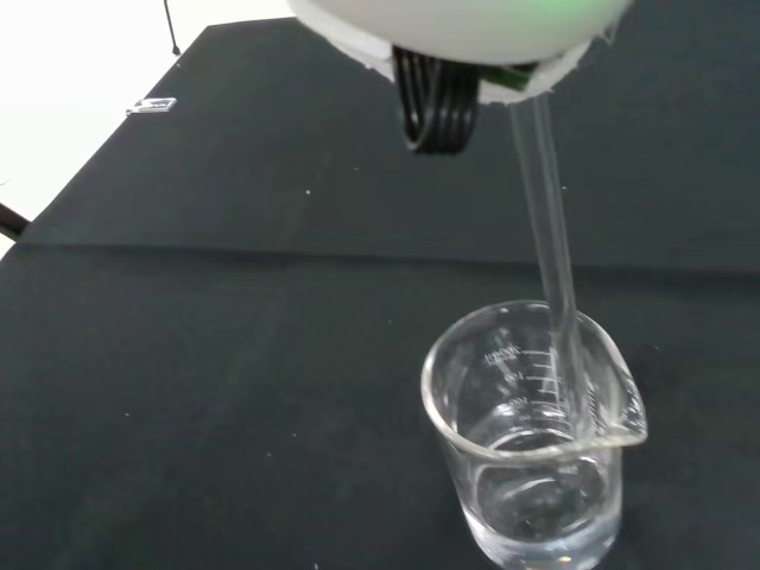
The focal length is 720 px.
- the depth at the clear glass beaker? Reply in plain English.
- It's 0.253 meters away.
